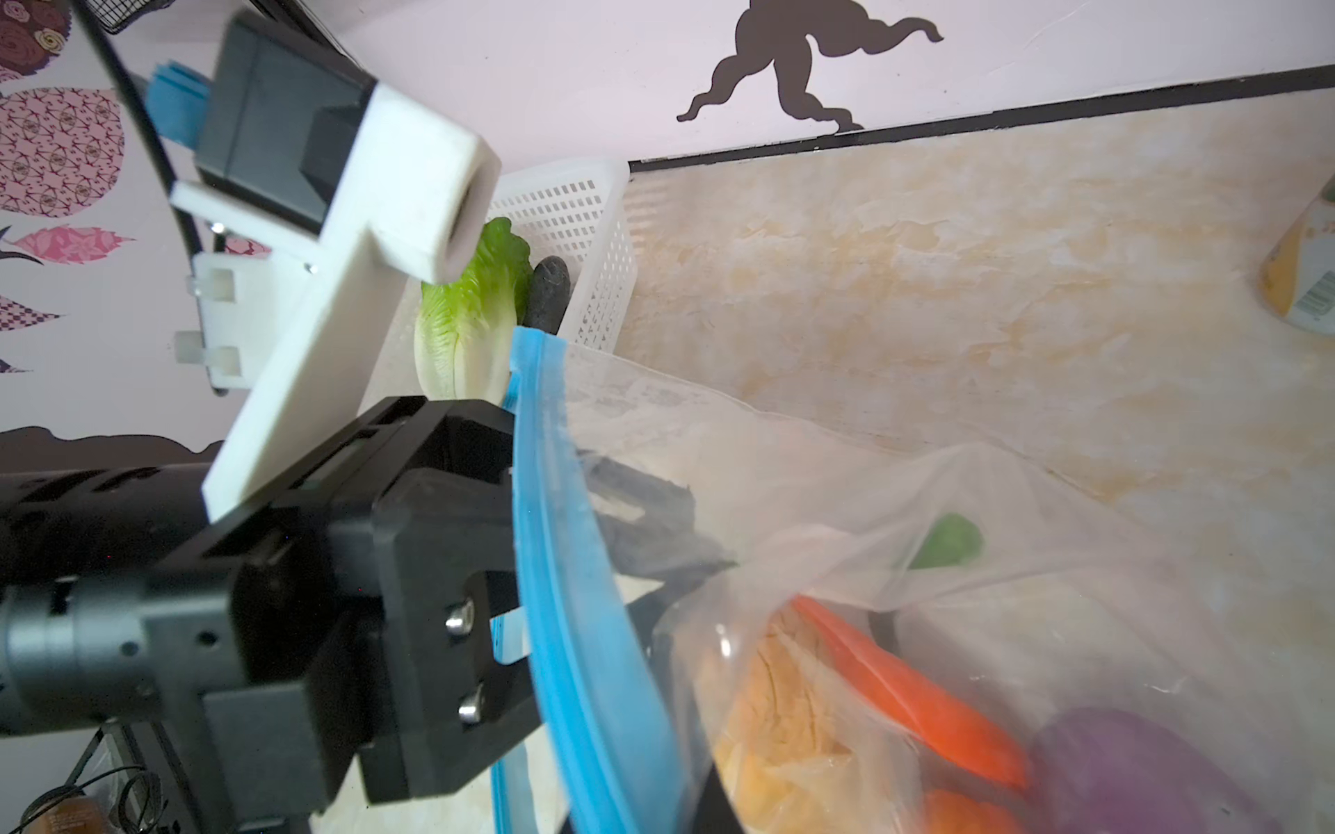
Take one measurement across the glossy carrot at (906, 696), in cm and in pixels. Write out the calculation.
Real size ≈ 2.3 cm
Opposite edges: (891, 719), (922, 675)
Size in pixels = √((922 - 891)² + (719 - 675)²) = 54 px
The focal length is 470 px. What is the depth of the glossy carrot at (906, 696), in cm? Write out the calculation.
Depth = focal length · real size / size in pixels = 470 · 2.3 / 54 = 20.0 cm
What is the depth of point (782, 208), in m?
0.435
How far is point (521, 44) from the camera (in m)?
0.535
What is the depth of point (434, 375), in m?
0.425
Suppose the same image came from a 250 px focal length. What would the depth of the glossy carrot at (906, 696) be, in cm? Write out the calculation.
Depth = focal length · real size / size in pixels = 250 · 2.3 / 54 = 10.6 cm
